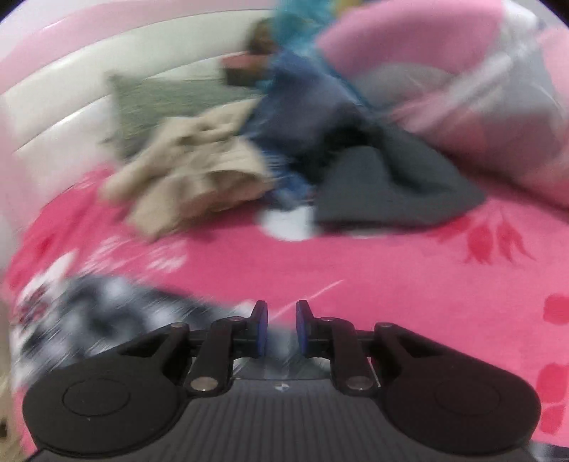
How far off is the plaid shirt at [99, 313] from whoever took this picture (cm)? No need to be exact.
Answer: 18 centimetres.
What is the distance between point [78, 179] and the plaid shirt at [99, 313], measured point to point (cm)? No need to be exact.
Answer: 62 centimetres.
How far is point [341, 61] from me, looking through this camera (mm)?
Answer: 324 millimetres.
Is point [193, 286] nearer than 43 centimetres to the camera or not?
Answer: Yep.
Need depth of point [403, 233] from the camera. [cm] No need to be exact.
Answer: 25 centimetres.
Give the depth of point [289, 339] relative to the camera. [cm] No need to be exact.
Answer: 17 centimetres.
